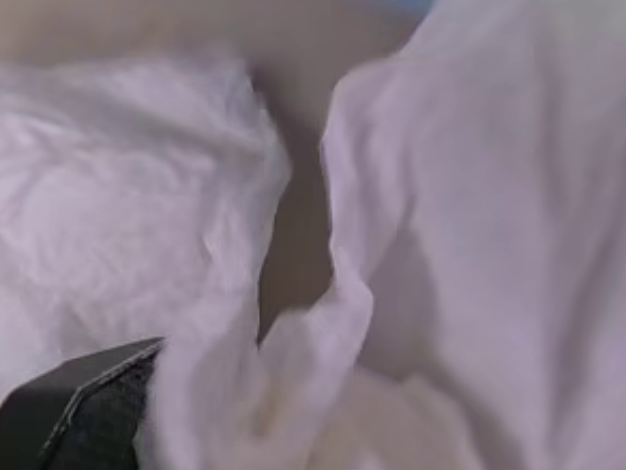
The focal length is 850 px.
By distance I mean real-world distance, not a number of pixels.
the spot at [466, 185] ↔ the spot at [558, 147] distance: 10 millimetres
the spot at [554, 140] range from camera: 83 millimetres
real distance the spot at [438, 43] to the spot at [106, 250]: 44 millimetres
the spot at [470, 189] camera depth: 83 millimetres
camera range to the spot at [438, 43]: 87 millimetres
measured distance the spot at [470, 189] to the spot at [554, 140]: 10 millimetres
